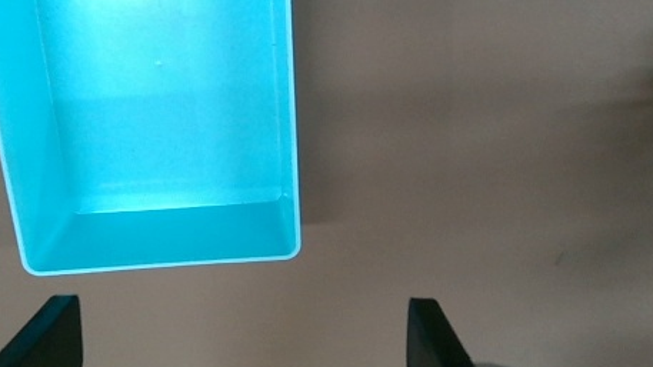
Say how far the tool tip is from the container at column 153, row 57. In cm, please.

roughly 40.2 cm

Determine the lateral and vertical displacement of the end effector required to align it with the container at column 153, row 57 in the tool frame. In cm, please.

11.0 cm left and 9.0 cm up

